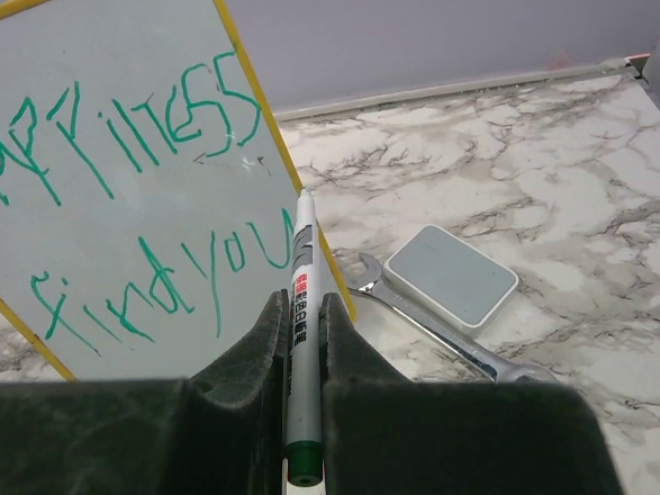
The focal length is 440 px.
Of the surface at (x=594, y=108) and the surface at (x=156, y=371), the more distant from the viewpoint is the surface at (x=594, y=108).
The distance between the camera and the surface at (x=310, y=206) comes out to 7.6 in.
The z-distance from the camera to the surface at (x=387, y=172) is 20.3 in.
